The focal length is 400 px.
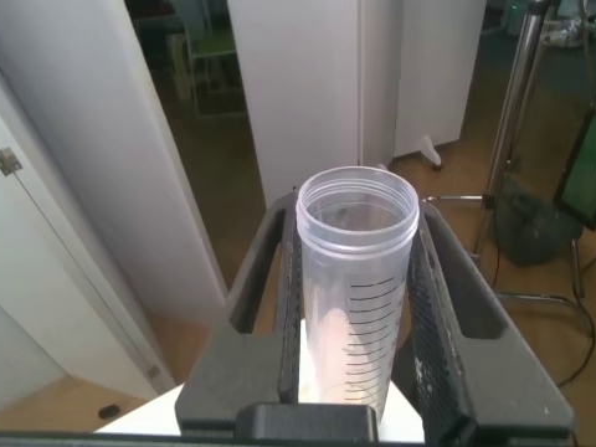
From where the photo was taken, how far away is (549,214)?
4.572 feet

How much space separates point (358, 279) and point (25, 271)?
1.02 meters

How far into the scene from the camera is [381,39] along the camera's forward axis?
4.691ft

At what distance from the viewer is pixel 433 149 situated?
6.984 ft

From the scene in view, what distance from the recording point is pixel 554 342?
1260 millimetres

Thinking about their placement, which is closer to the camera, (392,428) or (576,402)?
(392,428)

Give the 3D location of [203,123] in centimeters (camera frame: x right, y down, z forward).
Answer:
(-58.1, -61.6, 252.5)

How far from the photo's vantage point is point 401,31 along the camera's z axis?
159.5cm

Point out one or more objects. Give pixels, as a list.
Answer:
- clear graduated test tube [353, 298]

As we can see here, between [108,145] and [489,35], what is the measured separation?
10.842ft

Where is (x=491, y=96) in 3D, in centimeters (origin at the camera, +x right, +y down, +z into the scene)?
(122.8, -80.8, 249.3)

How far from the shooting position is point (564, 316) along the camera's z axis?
1321mm

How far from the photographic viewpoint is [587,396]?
1128mm

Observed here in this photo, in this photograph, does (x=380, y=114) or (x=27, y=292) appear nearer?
(x=27, y=292)

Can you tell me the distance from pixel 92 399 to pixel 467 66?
198.8 centimetres

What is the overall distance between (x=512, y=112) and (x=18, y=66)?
1.05 metres

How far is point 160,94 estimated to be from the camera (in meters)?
2.84

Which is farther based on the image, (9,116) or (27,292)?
(27,292)
